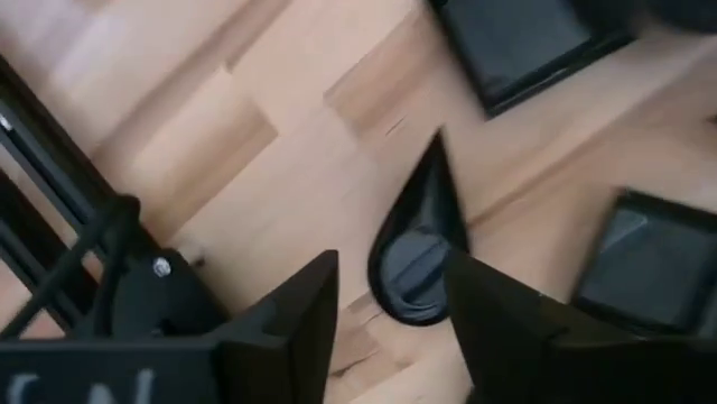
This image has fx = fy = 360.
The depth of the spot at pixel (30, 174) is 21.1 cm.
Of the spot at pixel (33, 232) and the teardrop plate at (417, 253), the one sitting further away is the spot at pixel (33, 232).
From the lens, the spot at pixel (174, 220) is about 21.5 cm away.
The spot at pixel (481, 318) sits 8.0 cm from the camera.
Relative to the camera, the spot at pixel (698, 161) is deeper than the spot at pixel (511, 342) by 8.9 cm.
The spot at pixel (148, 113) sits 20.5 cm from the camera.
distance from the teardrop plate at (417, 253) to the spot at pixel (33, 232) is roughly 23.5 cm
